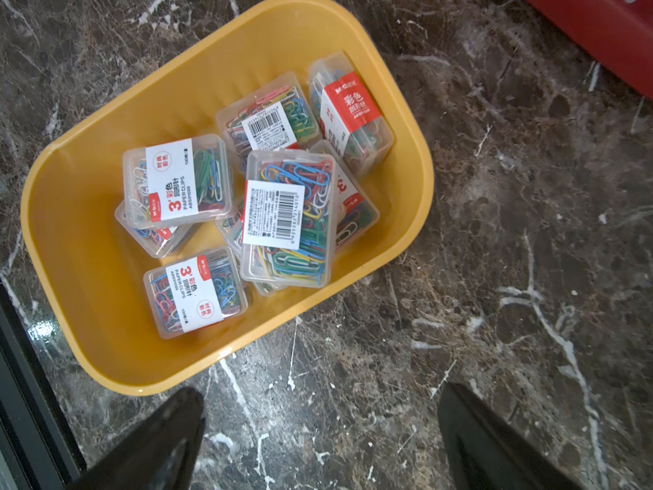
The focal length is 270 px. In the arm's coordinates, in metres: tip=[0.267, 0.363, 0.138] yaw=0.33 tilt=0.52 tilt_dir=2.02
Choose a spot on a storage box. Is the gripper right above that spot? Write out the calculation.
Storage box: at (92, 268)
Going straight down, the gripper lands at: (334, 319)
Error right in the picture: about -0.173 m
Error up in the picture: about 0.039 m
Picture right, in the arm's axes = (cos(yaw), sin(yaw)) = (cos(0.33), sin(0.33)) = (0.946, 0.324)
Picture up, in the arm's axes = (-sin(yaw), cos(yaw)) = (-0.324, 0.946)
Move = error right * picture right + error up * picture up = -0.173 * (0.946, 0.324) + 0.039 * (-0.324, 0.946) = (-0.176, -0.019) m
Target = tip + move = (0.267, 0.363) + (-0.176, -0.019) = (0.091, 0.344) m
Length of the move = sqrt((-0.176)^2 + (-0.019)^2) = 0.177 m
Lined up (within 0.02 m)? 0.177 >= 0.02, so no
